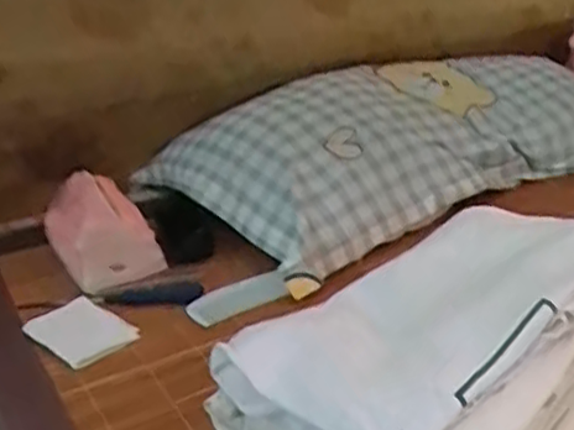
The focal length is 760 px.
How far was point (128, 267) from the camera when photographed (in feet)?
2.529

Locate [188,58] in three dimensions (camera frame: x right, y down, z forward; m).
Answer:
(-0.125, -0.199, 0.968)

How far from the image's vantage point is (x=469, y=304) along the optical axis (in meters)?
0.452

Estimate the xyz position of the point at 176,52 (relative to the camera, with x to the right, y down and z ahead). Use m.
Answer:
(-0.137, -0.202, 0.947)

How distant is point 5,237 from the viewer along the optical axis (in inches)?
32.53

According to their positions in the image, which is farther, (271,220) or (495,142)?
(495,142)

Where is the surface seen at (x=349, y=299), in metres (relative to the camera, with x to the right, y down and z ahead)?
(0.040, 0.054, 0.488)

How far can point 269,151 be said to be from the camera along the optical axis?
890mm

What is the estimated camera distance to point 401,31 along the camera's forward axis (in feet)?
3.774

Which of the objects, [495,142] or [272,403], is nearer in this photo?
[272,403]

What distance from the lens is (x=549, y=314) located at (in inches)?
16.60

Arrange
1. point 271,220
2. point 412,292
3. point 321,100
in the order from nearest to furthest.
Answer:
point 412,292, point 271,220, point 321,100

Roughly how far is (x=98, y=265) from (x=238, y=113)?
306 millimetres

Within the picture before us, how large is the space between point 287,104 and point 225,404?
22.27 inches

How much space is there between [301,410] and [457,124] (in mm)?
666

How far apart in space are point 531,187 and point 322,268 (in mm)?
384

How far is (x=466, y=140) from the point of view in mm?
991

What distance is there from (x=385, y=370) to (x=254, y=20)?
0.695 meters

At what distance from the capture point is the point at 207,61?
39.01 inches

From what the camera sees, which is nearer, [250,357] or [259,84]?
[250,357]

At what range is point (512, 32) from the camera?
50.02 inches

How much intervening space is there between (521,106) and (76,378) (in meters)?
0.707

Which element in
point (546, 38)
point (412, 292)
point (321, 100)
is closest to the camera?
point (412, 292)
